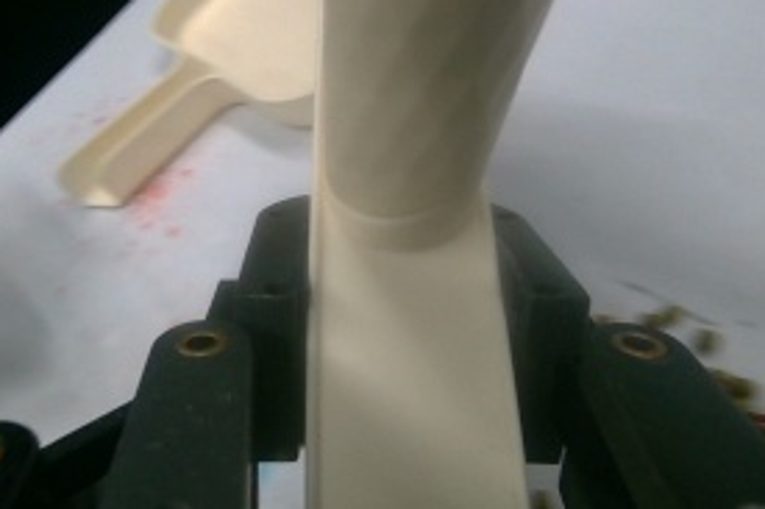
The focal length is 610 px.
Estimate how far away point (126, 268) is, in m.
0.243
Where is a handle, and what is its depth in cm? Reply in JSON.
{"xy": [112, 165], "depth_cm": 26.0}
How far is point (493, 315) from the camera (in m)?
0.085
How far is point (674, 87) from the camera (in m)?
0.175
